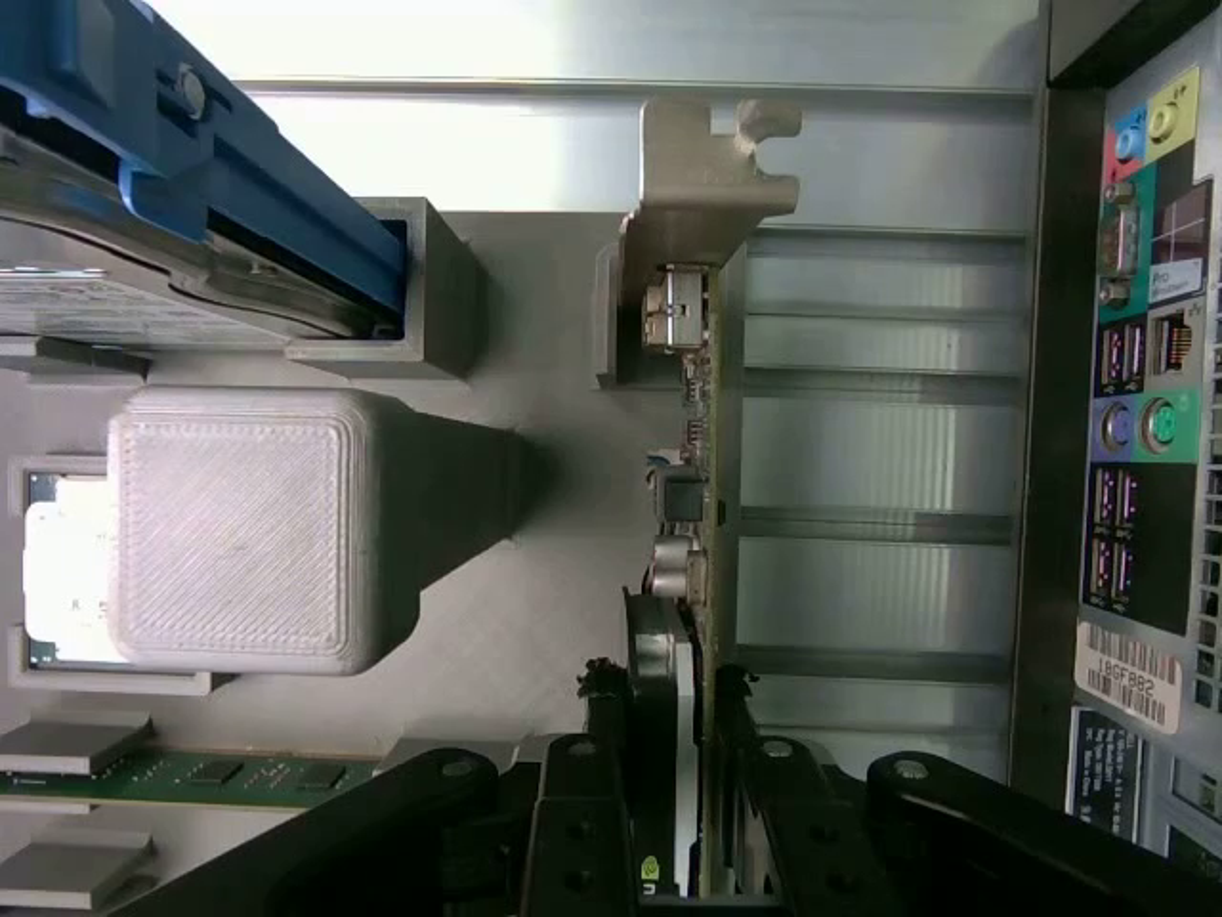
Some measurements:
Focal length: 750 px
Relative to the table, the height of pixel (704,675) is 8.0 cm.
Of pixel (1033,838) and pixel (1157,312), pixel (1033,838) is higher.
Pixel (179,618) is 14.3 cm above the table.
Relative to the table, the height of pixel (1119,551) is 3.1 cm.
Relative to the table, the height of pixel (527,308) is 0.0 cm.
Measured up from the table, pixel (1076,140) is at 1.9 cm.
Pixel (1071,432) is 1.7 cm above the table.
